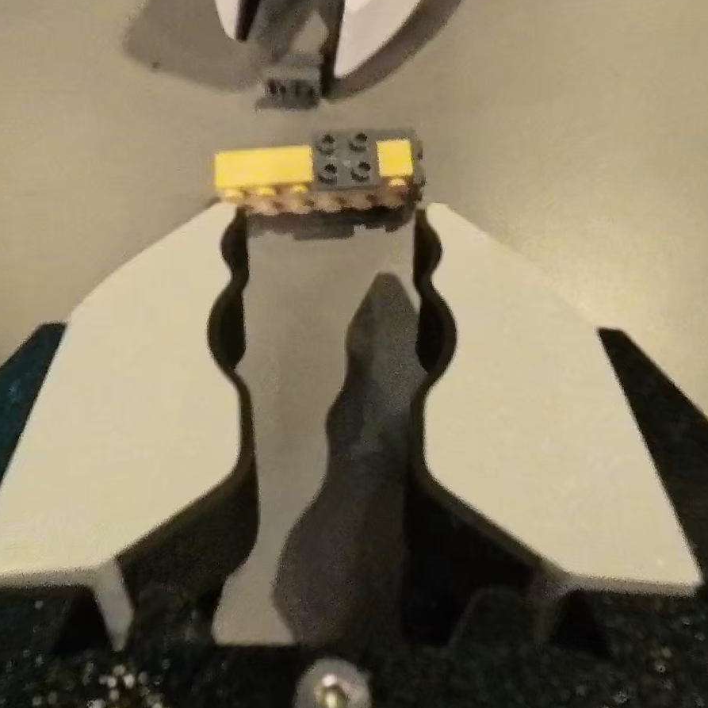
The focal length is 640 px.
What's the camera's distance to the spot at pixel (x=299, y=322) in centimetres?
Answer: Roughly 16.1 centimeters
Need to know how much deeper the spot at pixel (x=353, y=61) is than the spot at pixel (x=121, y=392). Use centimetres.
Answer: Roughly 8.4 centimeters
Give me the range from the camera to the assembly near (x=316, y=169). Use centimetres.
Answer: Roughly 14.8 centimeters
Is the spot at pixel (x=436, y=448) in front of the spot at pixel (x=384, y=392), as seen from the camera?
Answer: Yes
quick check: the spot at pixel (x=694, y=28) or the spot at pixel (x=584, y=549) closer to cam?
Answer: The spot at pixel (x=584, y=549)
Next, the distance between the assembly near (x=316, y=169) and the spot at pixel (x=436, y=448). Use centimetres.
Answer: Roughly 9.2 centimeters
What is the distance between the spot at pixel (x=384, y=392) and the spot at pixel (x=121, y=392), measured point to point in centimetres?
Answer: Roughly 8.3 centimeters
